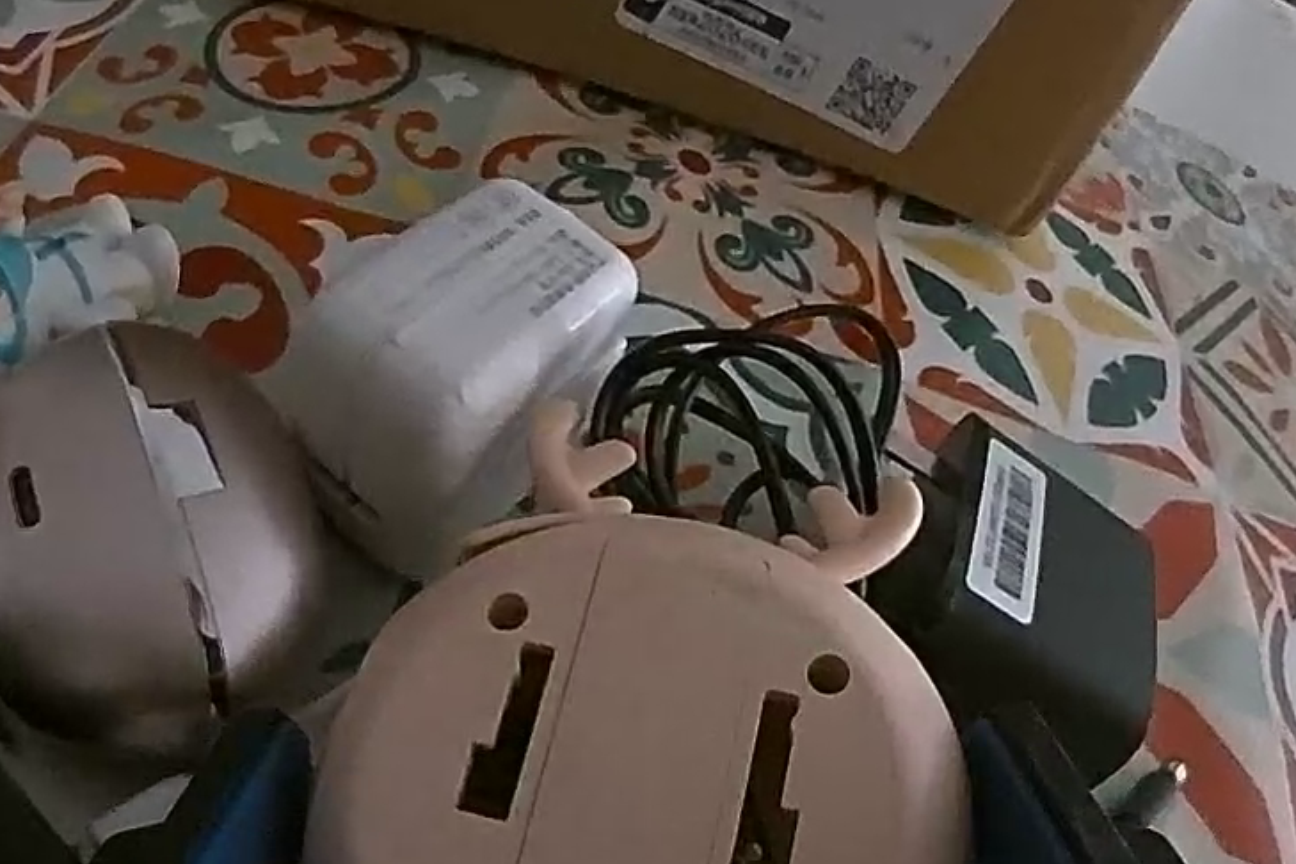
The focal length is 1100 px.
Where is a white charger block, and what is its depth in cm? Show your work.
Position in the image: (477, 351)
Edge pixels: (329, 275), (526, 427)
Size in pixels = sqrt((526 - 329)**2 + (427 - 275)**2) = 249 px
True size ~ 3.1 cm
Distance = focal length * true size / size in pixels = 1100 * 3.1 / 249 = 13.7 cm
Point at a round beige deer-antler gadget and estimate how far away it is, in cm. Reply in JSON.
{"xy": [637, 822], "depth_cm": 10.0}
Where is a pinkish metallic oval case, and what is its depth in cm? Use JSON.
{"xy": [130, 573], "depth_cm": 11.7}
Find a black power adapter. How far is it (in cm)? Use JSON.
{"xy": [1037, 591], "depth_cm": 15.1}
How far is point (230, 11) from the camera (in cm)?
23.6
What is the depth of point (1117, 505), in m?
0.218
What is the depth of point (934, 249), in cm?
25.6
